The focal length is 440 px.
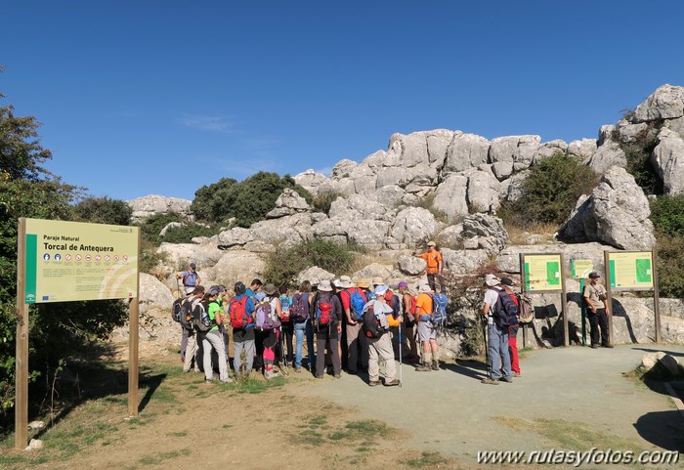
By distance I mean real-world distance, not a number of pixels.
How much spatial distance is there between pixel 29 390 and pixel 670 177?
26.8 m

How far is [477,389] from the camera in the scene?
7707 millimetres

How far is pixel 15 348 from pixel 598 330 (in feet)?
39.5

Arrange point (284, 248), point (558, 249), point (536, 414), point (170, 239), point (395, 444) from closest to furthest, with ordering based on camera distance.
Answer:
point (395, 444) < point (536, 414) < point (558, 249) < point (284, 248) < point (170, 239)

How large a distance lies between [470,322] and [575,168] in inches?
776

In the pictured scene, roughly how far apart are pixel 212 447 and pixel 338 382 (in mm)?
3476

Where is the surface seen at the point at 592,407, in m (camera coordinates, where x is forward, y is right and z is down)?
(6.63, 3.79, 2.61)

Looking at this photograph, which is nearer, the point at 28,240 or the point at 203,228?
the point at 28,240

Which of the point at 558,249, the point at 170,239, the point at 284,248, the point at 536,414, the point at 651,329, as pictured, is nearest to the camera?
the point at 536,414

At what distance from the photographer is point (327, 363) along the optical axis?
1012cm

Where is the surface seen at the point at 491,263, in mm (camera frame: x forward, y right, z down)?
(18562, 6301, 1198)

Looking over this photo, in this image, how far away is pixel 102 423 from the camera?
6.39 meters

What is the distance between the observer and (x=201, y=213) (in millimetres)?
42062

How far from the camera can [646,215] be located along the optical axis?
1892cm

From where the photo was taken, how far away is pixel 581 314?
11.4 metres

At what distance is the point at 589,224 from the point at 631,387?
1416 centimetres

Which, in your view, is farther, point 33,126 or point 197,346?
point 33,126

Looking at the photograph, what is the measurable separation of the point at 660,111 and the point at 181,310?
1144 inches

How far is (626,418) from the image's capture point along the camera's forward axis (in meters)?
6.13

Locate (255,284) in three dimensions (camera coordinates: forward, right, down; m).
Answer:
(9.97, -1.96, 1.13)

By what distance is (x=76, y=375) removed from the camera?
866 centimetres

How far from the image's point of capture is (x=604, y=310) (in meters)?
10.9

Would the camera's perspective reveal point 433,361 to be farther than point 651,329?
No
